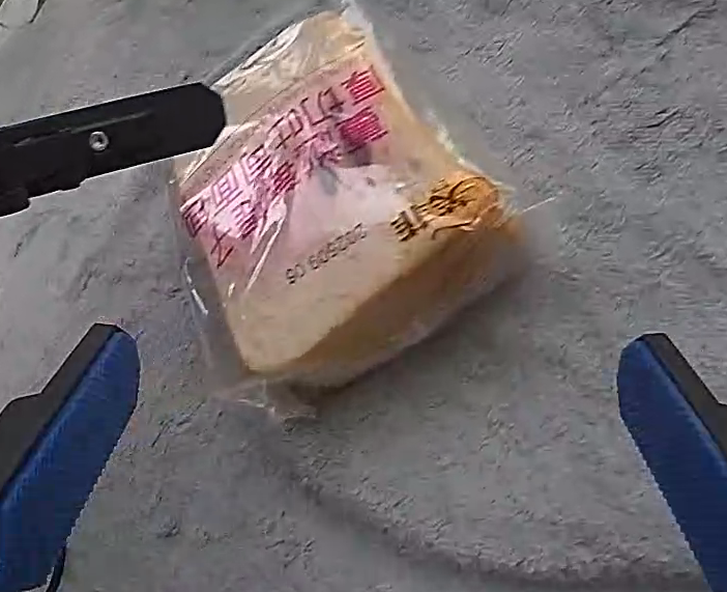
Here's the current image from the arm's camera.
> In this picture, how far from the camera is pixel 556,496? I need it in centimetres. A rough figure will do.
15 centimetres
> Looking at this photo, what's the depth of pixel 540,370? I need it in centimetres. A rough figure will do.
16 centimetres
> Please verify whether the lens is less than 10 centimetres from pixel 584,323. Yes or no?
no
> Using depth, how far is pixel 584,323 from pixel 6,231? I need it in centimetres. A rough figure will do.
32 centimetres
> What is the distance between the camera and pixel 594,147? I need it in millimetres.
165 millimetres
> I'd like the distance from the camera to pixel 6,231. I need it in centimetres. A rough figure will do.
33 centimetres
